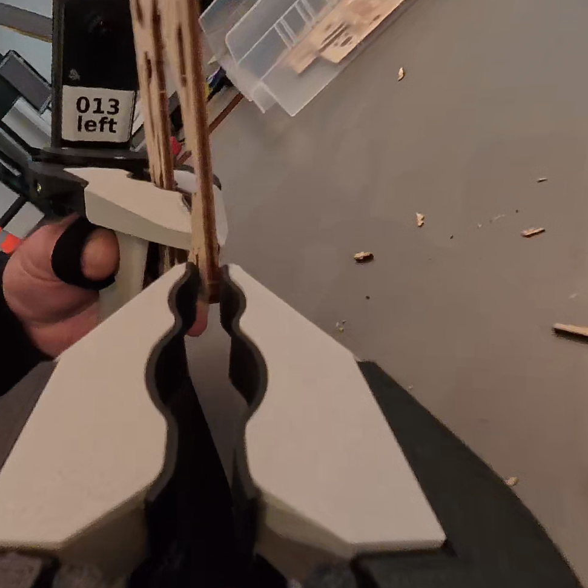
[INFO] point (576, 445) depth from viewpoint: 181 millimetres
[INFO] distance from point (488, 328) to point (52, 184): 195 millimetres
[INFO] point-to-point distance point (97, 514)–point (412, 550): 42 millimetres
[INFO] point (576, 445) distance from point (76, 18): 275 millimetres
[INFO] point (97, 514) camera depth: 61 millimetres
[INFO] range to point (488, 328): 227 millimetres
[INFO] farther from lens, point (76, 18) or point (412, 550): point (76, 18)
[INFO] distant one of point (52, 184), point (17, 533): point (52, 184)
